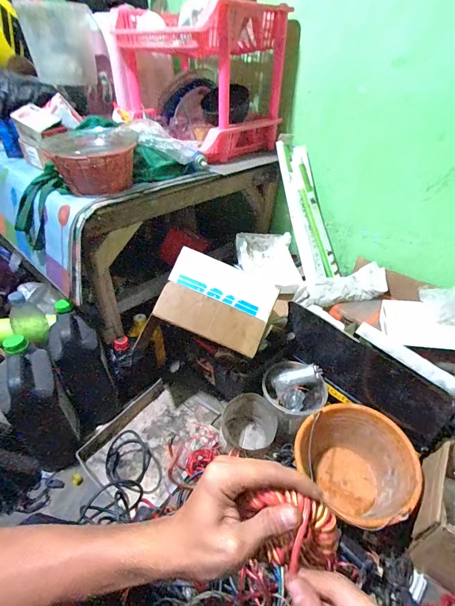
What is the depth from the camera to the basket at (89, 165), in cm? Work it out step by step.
Edges: (40, 145), (136, 145)
Actual size across the line of sight ≈ 22.8 cm
Size in the image = 136 - 40 = 96 px
Focal length ≈ 310 px
Depth = focal length · actual size / size in the image = 310 · 22.8 / 96 = 73.6 cm
